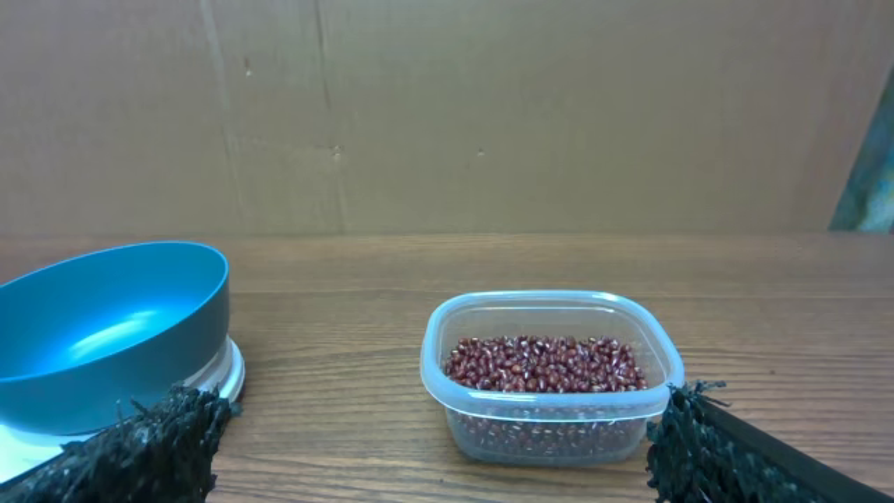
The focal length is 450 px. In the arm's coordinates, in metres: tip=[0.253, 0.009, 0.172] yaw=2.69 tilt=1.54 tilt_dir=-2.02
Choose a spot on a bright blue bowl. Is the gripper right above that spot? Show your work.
Bright blue bowl: at (116, 316)
Spot straight below the gripper: below the image
Error right in the image: about -0.278 m
Error up in the image: about 0.240 m
Image right, in the arm's axes = (cos(yaw), sin(yaw)) = (cos(2.69), sin(2.69)) = (-0.900, 0.436)
Image up, in the arm's axes = (-sin(yaw), cos(yaw)) = (-0.436, -0.900)
Move = error right * image right + error up * image up = -0.278 * (-0.900, 0.436) + 0.240 * (-0.436, -0.900) = (0.146, -0.337) m
Target = tip + move = (0.253, 0.009) + (0.146, -0.337) = (0.399, -0.328) m
Distance to move = sqrt(0.146^2 + (-0.337)^2) = 0.367 m
Lined up (within 0.02 m)? 0.367 >= 0.02, so no
